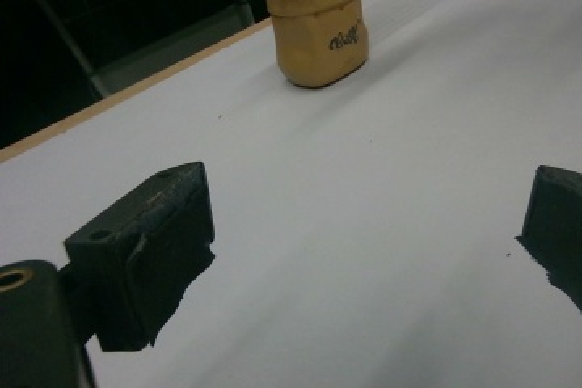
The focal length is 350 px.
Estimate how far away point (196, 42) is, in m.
1.67
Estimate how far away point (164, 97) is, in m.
0.36
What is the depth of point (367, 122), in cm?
25.5
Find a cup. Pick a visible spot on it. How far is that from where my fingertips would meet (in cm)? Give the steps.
Where the fingertips would meet: pixel (374, 213), depth ≈ 11.2 cm
Cup: pixel (319, 39), depth ≈ 27.8 cm
Forward = object depth − fingertip depth = 27.8 − 11.2 = 16.6 cm
Right of the fingertips ≈ -2.8 cm
Down from the fingertips ≈ -12.9 cm
Distance = √(forward² + right² + down²) = √(16.6² + (-2.8)² + (-12.9)²) = 21.2 cm
